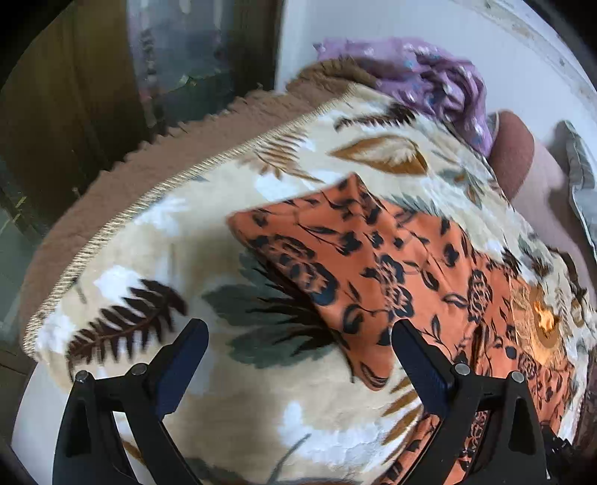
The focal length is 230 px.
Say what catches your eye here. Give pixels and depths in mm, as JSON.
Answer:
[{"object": "cream leaf-patterned blanket", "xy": [194, 239], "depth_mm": 206}]

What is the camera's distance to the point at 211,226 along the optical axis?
8.53 inches

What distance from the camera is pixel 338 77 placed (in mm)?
409

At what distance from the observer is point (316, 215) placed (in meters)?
0.223

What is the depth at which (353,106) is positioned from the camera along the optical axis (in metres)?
0.403

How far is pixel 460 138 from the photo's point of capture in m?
0.383

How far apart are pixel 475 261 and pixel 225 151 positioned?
1.232 feet

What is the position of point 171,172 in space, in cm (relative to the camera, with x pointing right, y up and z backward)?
(-16.2, 10.7, -24.7)

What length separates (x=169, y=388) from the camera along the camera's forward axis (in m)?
0.063

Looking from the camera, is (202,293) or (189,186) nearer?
(202,293)

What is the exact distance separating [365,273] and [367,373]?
0.078m

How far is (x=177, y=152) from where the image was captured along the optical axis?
270mm

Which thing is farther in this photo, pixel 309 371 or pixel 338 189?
pixel 338 189

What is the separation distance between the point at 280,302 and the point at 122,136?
26.03 inches

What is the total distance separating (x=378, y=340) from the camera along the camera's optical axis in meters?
0.139

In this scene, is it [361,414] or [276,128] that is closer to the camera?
[361,414]

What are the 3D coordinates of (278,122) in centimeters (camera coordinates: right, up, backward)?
(-3.3, 22.8, -34.1)

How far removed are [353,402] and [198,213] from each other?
9.14 inches
